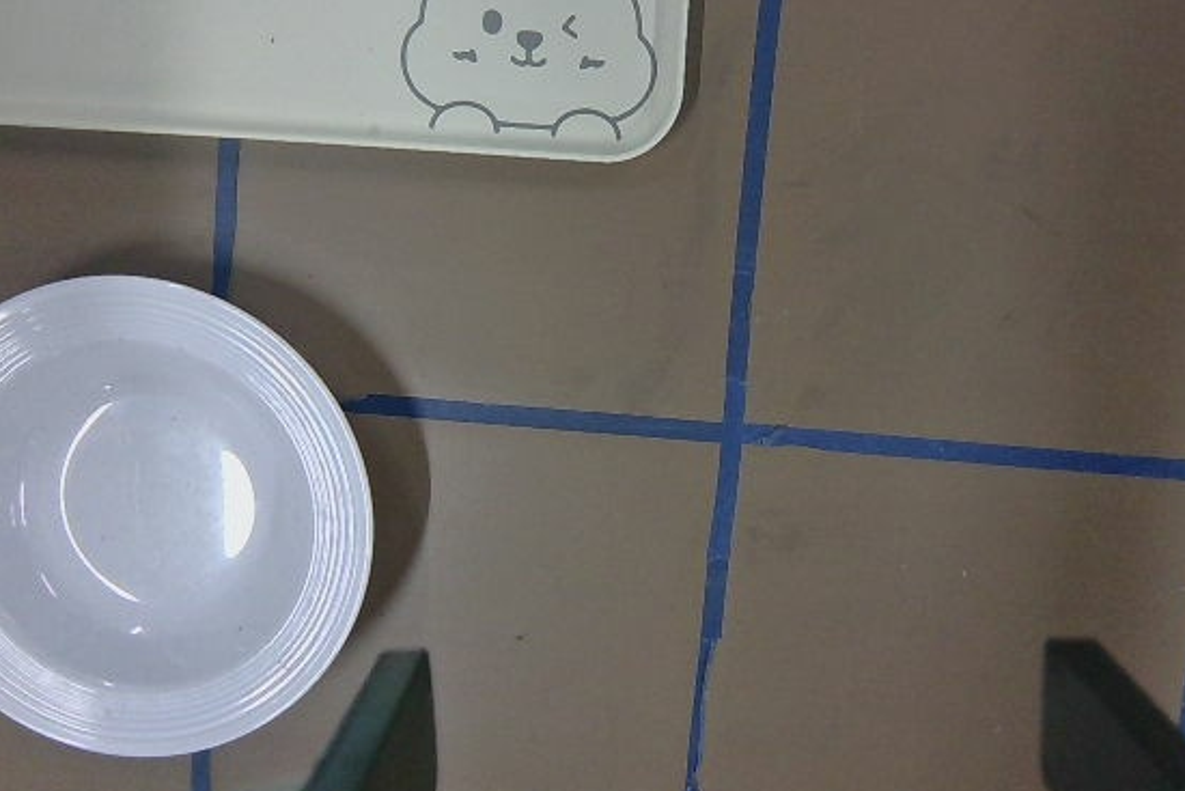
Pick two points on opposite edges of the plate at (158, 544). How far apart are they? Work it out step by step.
True span ≈ 21.9 cm
Edges: (169, 283), (169, 755)
Apparent span = 755 − 283 = 472 px
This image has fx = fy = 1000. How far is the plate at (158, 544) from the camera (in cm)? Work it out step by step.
Distance from the camera = focal length × true span ÷ apparent span = 1000 × 21.9 ÷ 472 = 46.4 cm
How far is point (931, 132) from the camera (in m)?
0.460
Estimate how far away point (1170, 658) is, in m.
0.487
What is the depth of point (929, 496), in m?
0.478
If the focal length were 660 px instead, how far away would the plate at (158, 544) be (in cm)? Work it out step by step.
Distance from the camera = focal length × true span ÷ apparent span = 660 × 21.9 ÷ 472 = 30.6 cm
